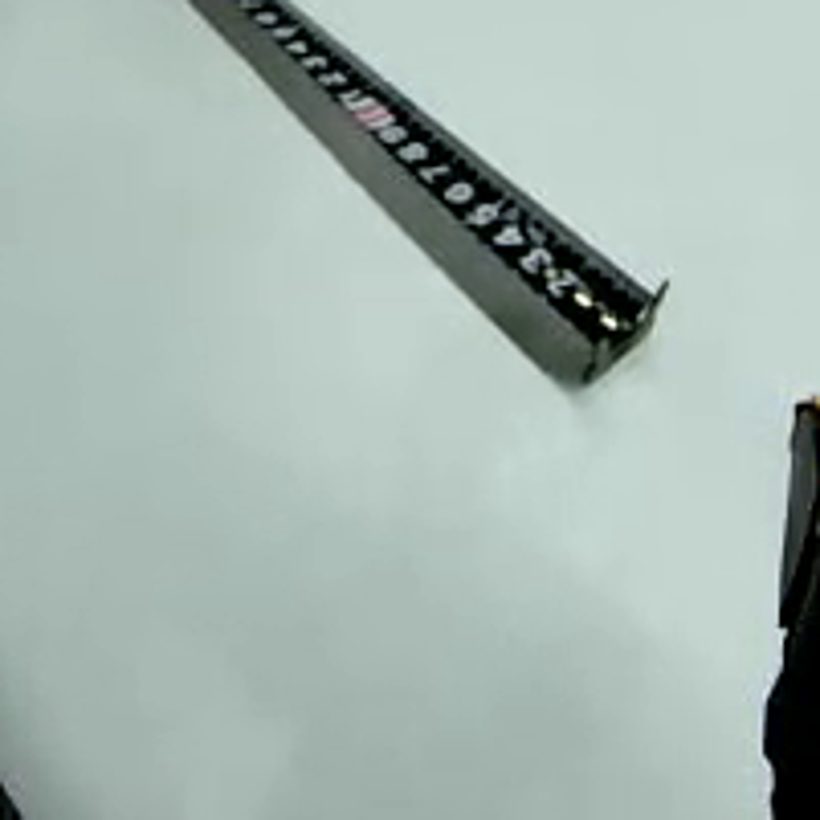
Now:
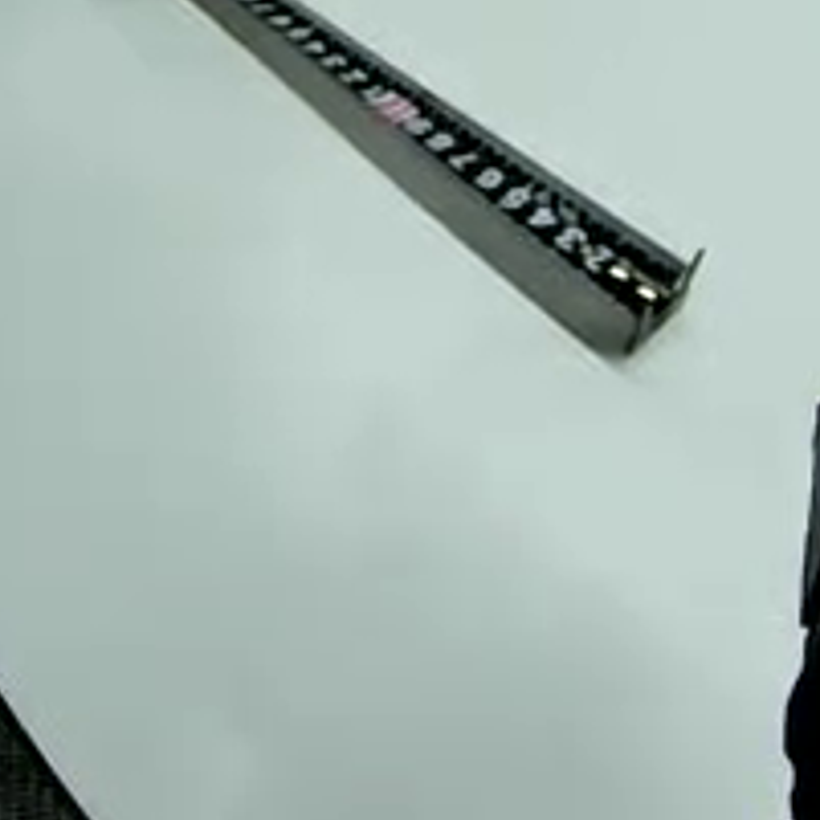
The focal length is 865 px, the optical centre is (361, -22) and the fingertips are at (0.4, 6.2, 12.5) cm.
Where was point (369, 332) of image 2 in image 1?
[328, 342]
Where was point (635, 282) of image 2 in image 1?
[598, 311]
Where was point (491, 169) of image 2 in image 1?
[462, 183]
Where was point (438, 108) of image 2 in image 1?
[414, 116]
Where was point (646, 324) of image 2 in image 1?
[604, 355]
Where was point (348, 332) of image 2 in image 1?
[308, 341]
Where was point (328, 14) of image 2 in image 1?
[312, 12]
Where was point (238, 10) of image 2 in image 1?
[227, 5]
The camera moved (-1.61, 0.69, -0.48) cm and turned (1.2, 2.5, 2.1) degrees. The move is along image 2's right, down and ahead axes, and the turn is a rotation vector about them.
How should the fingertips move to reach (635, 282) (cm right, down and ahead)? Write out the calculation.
In image 1: (598, 311)
Lens distortion: large, but it has little effect on this depth
With the camera's turn undone = (598, 311) rotated by (-1.2, -2.5, -2.1) degrees = (572, 320)
Shift in x = 572 - 635 = -63 px
Pixels from centre = 572 - 361 = 211 px
Depth = (focal length · move right - pixels from centre · move ahead) / shift = (865 · (-1.61) - 211 · (-0.48)) / (-63) = (-1392.65 - (-101.28)) / (-63) = -1291.37 / (-63) = 20.5 cm
Right of the camera ≈ 7.1 cm
Down from the camera ≈ 7.8 cm
Offset = (right, down, depth) - fingertips = (7.1, 7.8, 20.5) - (0.4, 6.2, 12.5) = (6.7, 1.6, 8.0) cm
Between the fingers? no
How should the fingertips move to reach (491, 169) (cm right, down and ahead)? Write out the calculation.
In image 1: (462, 183)
Lens distortion: small
With the camera's turn undone = (462, 183) rotated by (-1.2, -2.5, -2.1) degrees = (432, 198)
Shift in x = 432 - 491 = -59 px
Pixels from centre = 432 - 361 = 71 px
Depth = (focal length · move right - pixels from centre · move ahead) / shift = (865 · (-1.61) - 71 · (-0.48)) / (-59) = (-1392.65 - (-34.08)) / (-59) = -1358.57 / (-59) = 23.0 cm
Right of the camera ≈ 3.6 cm
Down from the camera ≈ 5.2 cm
Offset = (right, down, depth) - fingertips = (3.6, 5.2, 23.0) - (0.4, 6.2, 12.5) = (3.2, -1.0, 10.5) cm
Between the fingers? no
